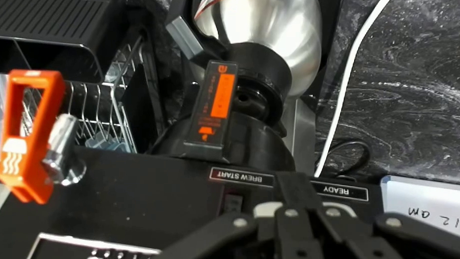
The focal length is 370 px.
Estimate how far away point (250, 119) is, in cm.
30.5
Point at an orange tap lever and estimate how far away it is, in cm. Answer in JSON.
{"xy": [23, 175], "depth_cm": 17.1}
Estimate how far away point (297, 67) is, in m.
0.422
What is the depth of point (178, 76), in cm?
61.6
